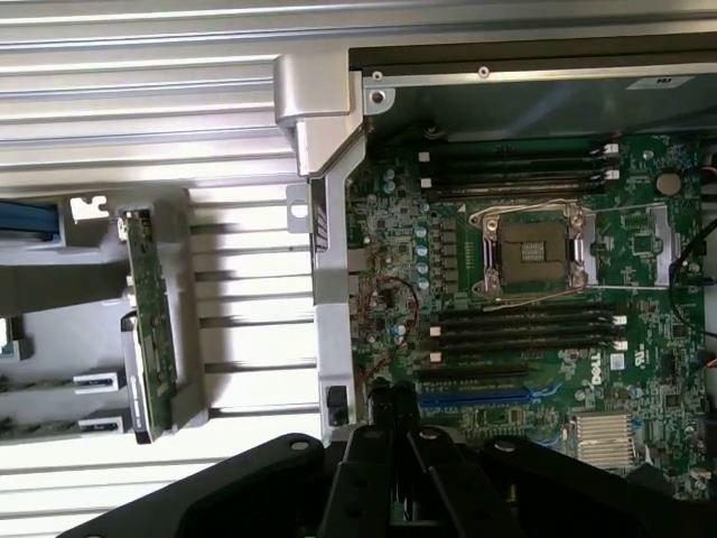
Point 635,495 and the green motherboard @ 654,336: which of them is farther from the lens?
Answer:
It would be the green motherboard @ 654,336.
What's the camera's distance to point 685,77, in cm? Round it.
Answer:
Approximately 24 cm.
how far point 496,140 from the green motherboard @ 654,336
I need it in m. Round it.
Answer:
Looks like 0.21 m.
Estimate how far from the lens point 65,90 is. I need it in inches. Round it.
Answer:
The depth is 15 in.
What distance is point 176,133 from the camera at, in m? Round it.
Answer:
0.37 m or so.
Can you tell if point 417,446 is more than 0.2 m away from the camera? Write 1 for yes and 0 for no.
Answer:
0
